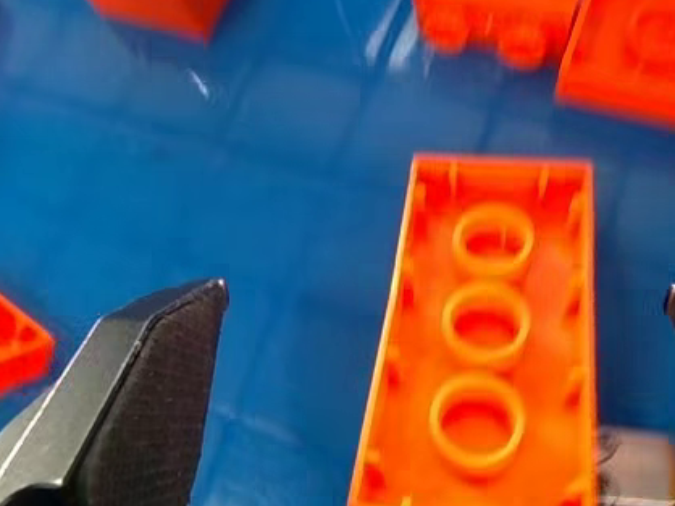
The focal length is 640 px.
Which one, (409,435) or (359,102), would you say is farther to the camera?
(359,102)

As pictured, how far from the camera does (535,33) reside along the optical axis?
0.435 feet

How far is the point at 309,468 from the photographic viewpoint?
12.2 centimetres

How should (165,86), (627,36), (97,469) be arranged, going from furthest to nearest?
(165,86) > (627,36) > (97,469)

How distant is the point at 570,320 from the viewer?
10.6cm

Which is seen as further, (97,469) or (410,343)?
(410,343)

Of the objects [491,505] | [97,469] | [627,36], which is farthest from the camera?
[627,36]

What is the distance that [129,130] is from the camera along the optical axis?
0.158 m

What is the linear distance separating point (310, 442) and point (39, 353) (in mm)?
60

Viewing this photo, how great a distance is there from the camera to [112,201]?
15.2 cm

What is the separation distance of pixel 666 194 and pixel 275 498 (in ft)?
0.323

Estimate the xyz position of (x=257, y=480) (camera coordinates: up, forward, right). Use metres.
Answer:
(-0.044, 0.123, -0.015)

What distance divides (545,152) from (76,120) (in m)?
0.114

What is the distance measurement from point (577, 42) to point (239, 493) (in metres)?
0.112

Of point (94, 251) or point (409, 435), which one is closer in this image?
point (409, 435)

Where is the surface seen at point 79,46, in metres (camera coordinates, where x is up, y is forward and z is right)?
(0.054, 0.169, -0.068)

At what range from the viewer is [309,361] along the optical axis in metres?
0.129

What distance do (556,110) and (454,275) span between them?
0.050 meters

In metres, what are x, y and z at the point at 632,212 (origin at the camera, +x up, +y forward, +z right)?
(0.008, 0.128, 0.060)

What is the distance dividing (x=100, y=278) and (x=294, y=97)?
0.201 ft

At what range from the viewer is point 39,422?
64mm

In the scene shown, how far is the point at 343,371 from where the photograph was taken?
0.127 m

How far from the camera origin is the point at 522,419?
0.318 ft
